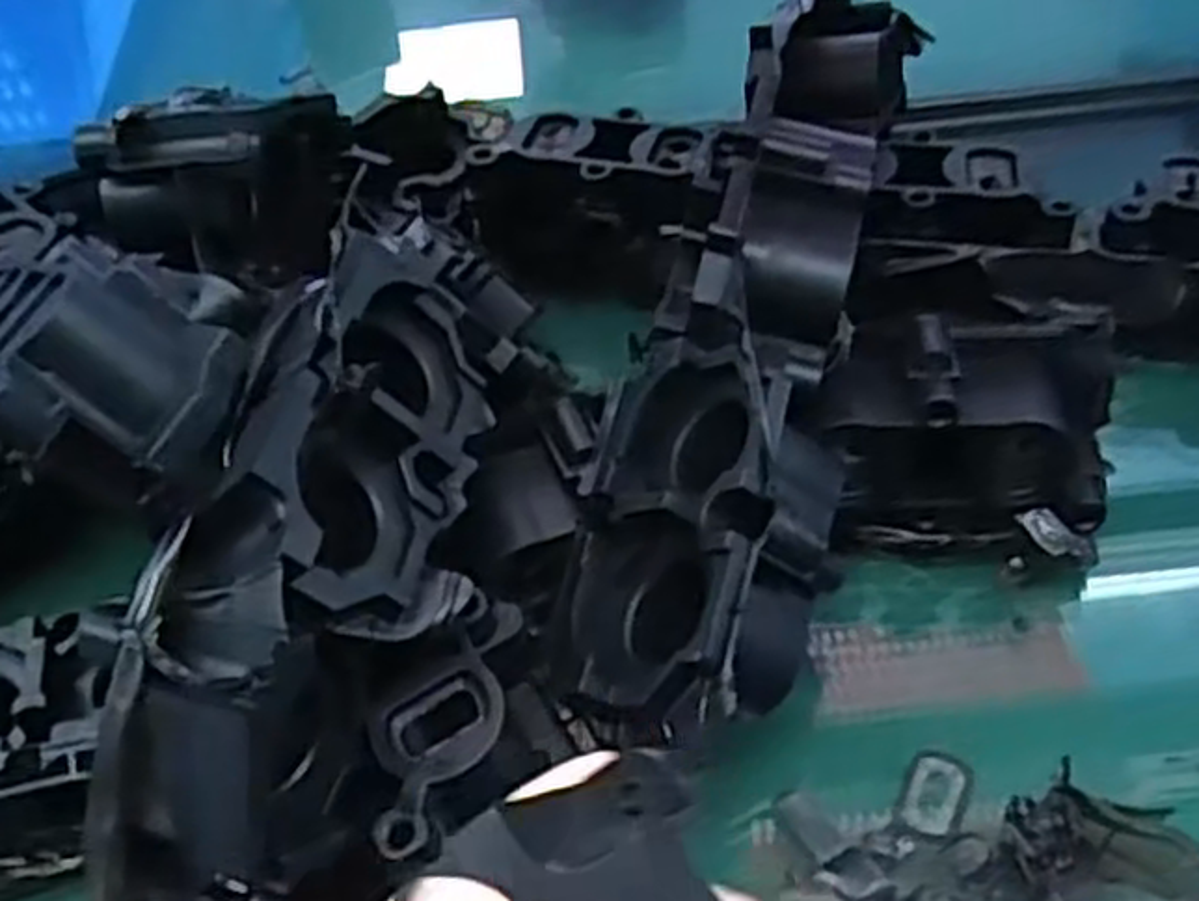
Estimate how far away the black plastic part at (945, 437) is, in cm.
37.6
